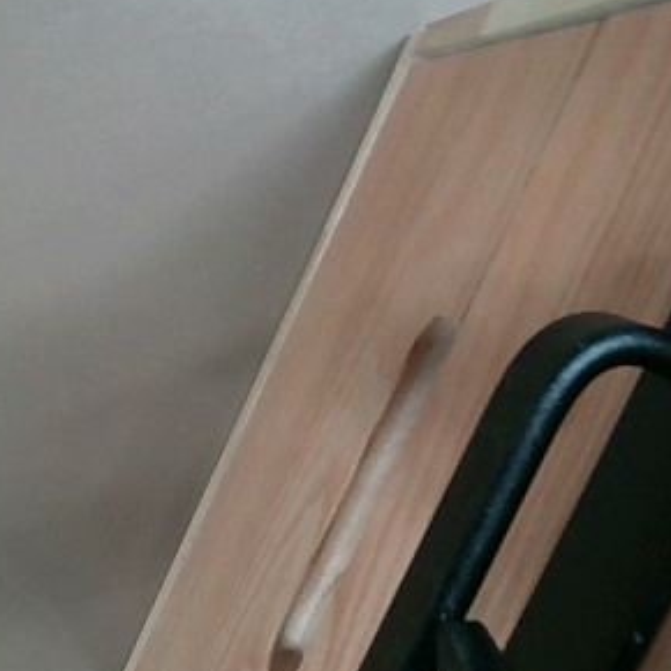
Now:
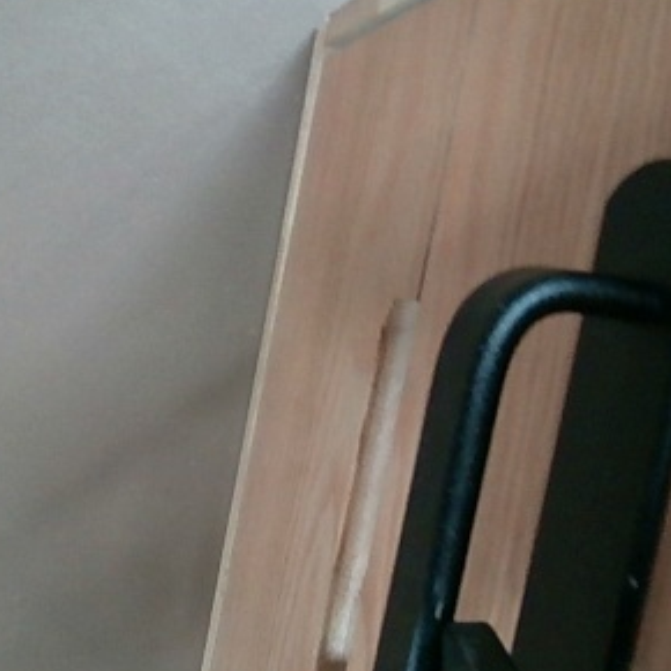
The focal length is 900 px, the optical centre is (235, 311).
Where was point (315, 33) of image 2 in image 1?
[407, 39]
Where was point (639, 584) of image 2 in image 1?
[643, 641]
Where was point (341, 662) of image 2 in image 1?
[296, 652]
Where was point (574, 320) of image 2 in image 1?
[636, 375]
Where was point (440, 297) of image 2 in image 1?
[486, 324]
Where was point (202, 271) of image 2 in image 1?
[240, 244]
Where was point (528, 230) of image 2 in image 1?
[599, 279]
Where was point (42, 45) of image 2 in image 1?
out of view
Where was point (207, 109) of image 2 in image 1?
[284, 87]
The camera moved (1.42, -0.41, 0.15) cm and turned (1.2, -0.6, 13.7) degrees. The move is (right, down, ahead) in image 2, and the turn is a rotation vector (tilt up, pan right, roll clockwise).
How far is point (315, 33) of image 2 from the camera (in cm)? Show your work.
Match in image 1: (407, 39)
Lens distortion: small
With the camera's turn undone = (407, 39) rotated by (-1.2, 0.6, -13.7) degrees = (349, 25)
Parallax in x = 349 - 315 = 34 px
Pixels from centre = 349 - 235 = 114 px
Depth = (focal length · move right - pixels from centre · move ahead) / parallax = (900 · 1.42 - 114 · 0.15) / 34 = (1278 - 17.1) / 34 = 1260.9 / 34 = 37.1 cm
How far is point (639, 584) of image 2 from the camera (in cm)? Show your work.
Match in image 1: (643, 641)
Lens distortion: small
With the camera's turn undone = (643, 641) rotated by (-1.2, 0.6, -13.7) degrees = (727, 555)
Parallax in x = 727 - 639 = 88 px
Pixels from centre = 727 - 235 = 492 px
Depth = (focal length · move right - pixels from centre · move ahead) / parallax = (900 · 1.42 - 492 · 0.15) / 88 = (1278 - 73.8) / 88 = 1204.2 / 88 = 13.7 cm
